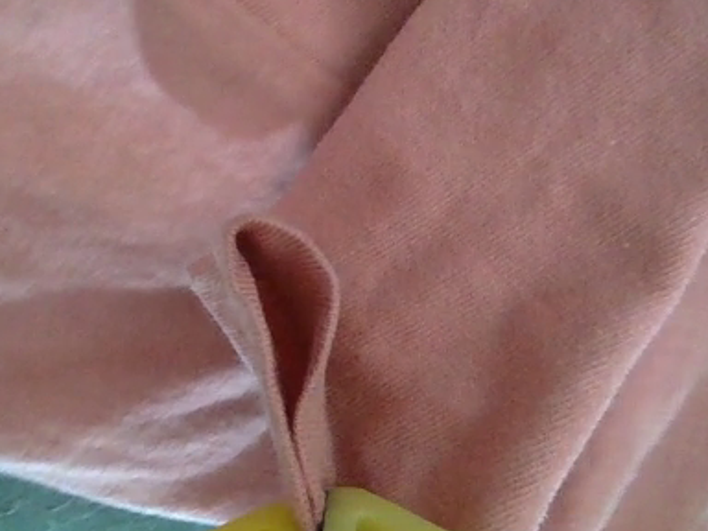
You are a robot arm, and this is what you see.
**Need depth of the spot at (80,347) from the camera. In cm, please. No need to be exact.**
13

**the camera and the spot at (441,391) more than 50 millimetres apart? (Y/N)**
Y

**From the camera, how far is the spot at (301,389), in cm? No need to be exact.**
10

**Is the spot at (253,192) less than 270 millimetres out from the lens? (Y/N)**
Y

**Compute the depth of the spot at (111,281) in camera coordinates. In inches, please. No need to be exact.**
5

